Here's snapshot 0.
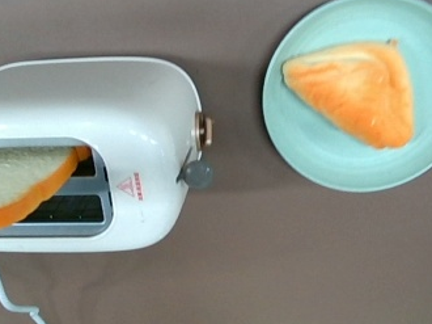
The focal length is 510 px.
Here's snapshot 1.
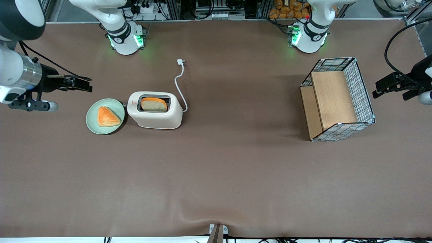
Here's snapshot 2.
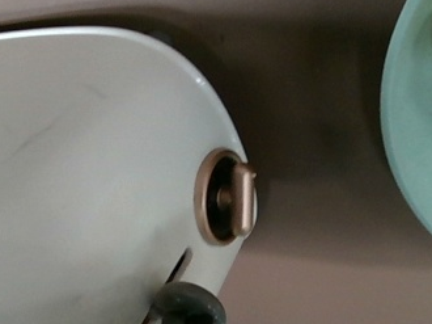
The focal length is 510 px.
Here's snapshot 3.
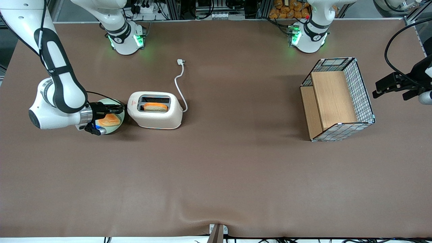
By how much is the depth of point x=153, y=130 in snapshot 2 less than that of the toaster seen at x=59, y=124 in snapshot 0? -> 19.6 centimetres
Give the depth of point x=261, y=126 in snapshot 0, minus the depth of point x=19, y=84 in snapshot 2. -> 34.8 centimetres
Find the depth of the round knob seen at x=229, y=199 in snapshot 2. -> 20.4 centimetres
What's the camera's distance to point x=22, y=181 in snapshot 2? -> 15.2 centimetres
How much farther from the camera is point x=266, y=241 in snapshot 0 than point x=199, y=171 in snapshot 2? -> 40.0 centimetres
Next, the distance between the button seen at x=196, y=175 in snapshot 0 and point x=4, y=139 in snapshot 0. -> 15.0 centimetres
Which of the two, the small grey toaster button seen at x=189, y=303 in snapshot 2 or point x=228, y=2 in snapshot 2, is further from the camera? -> point x=228, y=2 in snapshot 2
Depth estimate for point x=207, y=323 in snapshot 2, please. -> 14.4 centimetres
